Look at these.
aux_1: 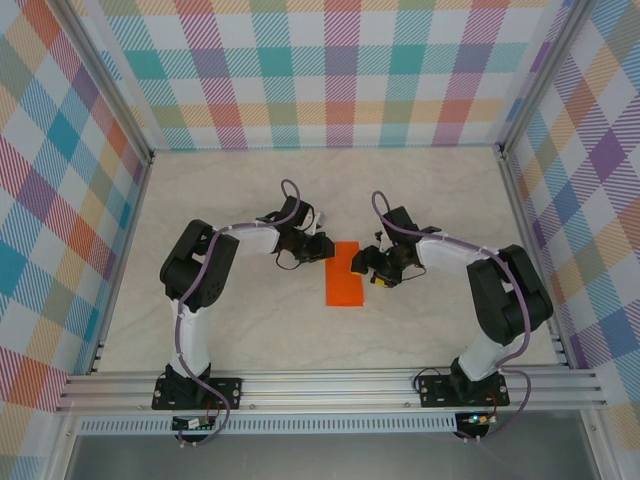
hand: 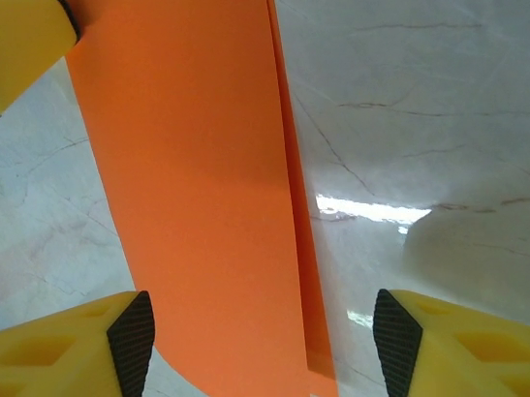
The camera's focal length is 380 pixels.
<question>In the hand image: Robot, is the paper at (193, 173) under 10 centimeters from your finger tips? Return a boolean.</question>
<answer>True</answer>
